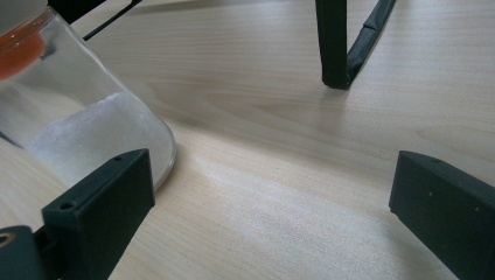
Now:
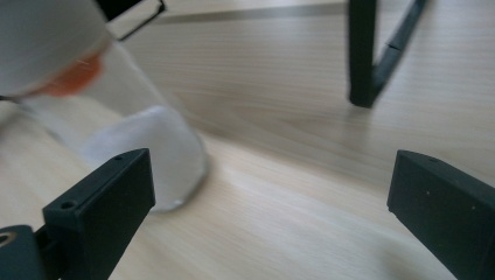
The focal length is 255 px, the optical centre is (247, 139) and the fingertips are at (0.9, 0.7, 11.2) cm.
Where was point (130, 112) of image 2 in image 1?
[88, 101]
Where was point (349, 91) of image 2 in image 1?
[322, 73]
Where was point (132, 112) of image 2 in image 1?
[91, 101]
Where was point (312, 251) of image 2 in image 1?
[283, 240]
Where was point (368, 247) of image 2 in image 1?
[342, 234]
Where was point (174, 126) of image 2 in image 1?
[135, 114]
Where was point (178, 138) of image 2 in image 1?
[140, 126]
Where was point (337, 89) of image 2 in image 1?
[314, 72]
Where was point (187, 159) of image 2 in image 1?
[152, 149]
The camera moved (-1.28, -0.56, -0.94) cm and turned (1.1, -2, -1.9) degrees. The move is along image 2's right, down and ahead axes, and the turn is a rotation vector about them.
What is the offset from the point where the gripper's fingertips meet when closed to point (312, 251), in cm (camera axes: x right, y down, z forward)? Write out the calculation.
In image 1: (283, 240)
Lens distortion: small
Without the rotation = (283, 240) rotated by (-1.1, 2, 1.9) degrees = (289, 248)
Disparity in x = 289 - 312 = -23 px
Pixels from centre = 289 - 247 = 42 px
Depth = (focal length × move right - pixels from centre × move ahead) / disparity = (255 × (-1.28) - 42 × (-0.94)) / (-23) = (-326.4 - (-39.48)) / (-23) = -286.92 / (-23) = 12.5 cm
Right of the camera = (x - centre x) × depth / focal length = (312 - 247) × 12.5 / 255 = 3.2 cm
Down from the camera = (y - centre y) × depth / focal length = (251 - 139) × 12.5 / 255 = 5.5 cm
Offset = (right, down, depth) - fingertips = (3.2, 5.5, 12.5) - (0.9, 0.7, 11.2) = (2.3, 4.8, 1.3) cm
Between the fingers? no
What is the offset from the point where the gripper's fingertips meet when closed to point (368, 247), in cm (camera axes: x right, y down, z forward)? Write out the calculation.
In image 1: (342, 234)
Lens distortion: small
Without the rotation = (342, 234) rotated by (-1.1, 2, 1.9) degrees = (350, 244)
Disparity in x = 350 - 368 = -18 px
Pixels from centre = 350 - 247 = 103 px
Depth = (focal length × move right - pixels from centre × move ahead) / disparity = (255 × (-1.28) - 103 × (-0.94)) / (-18) = (-326.4 - (-96.82)) / (-18) = -229.58 / (-18) = 12.8 cm
Right of the camera = (x - centre x) × depth / focal length = (368 - 247) × 12.8 / 255 = 6.1 cm
Down from the camera = (y - centre y) × depth / focal length = (247 - 139) × 12.8 / 255 = 5.4 cm
Offset = (right, down, depth) - fingertips = (6.1, 5.4, 12.8) - (0.9, 0.7, 11.2) = (5.2, 4.7, 1.6) cm
Between the fingers? no
